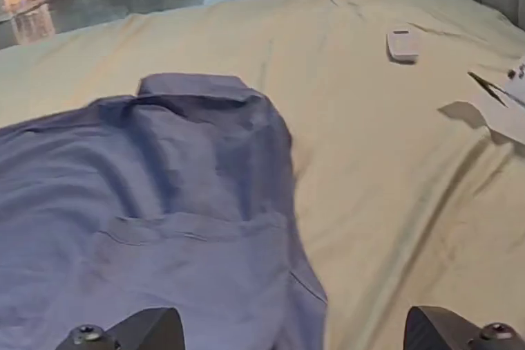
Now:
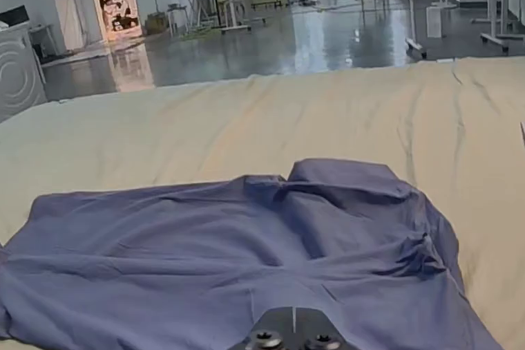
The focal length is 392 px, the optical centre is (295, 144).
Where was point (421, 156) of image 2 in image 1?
[275, 67]
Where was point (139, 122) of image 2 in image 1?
[20, 70]
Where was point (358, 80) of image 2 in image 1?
[233, 9]
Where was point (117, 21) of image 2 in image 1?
out of view
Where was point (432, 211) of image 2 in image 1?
[272, 111]
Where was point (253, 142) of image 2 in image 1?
[119, 73]
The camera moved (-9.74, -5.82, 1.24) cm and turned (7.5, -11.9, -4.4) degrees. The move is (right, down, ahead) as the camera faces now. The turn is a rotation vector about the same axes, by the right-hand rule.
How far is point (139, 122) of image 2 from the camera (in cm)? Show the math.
In image 1: (20, 70)
Lens distortion: too large to triangulate
Estimated depth ≈ 96.9 cm
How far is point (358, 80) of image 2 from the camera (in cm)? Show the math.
In image 1: (233, 9)
Lens distortion: too large to triangulate
Estimated depth ≈ 104.5 cm
